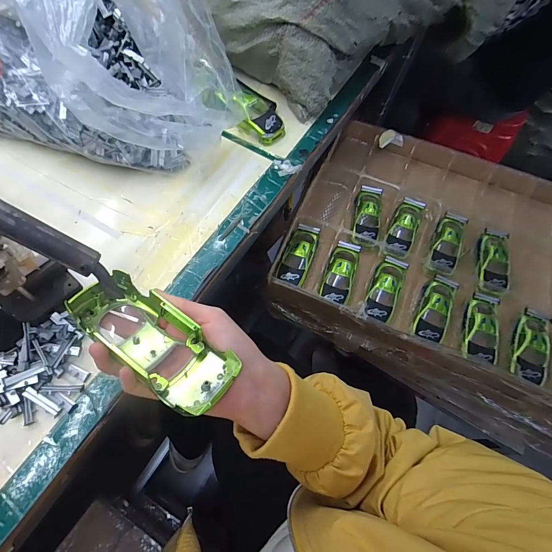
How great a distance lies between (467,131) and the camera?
4.385 ft

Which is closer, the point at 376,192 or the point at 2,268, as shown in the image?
the point at 2,268

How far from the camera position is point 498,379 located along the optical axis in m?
0.515

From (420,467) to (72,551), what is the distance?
0.644 meters

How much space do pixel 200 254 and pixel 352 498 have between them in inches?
12.22

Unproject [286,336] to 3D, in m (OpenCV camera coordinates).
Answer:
(0.024, 0.201, 1.045)

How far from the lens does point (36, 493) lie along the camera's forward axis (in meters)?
0.267

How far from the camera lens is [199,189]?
464mm

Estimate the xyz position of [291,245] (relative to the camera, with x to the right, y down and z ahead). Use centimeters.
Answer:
(2.3, -5.2, 60.9)

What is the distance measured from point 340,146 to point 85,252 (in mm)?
703

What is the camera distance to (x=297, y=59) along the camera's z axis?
1.724ft

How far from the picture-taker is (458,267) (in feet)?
2.100

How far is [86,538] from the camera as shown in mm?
528

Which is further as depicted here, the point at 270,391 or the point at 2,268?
the point at 2,268

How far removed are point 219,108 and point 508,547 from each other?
51.6 cm

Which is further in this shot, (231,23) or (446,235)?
(446,235)

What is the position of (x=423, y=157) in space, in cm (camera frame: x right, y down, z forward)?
(31.8, -25.6, 78.2)

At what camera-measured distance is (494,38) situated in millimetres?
1125

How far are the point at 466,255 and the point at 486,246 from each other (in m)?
0.044

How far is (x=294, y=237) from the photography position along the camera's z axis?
2.080 ft

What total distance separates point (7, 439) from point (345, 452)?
1.055 feet

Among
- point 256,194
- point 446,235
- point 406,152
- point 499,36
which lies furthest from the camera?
point 499,36

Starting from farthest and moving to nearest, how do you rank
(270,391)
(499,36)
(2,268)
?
(499,36), (2,268), (270,391)
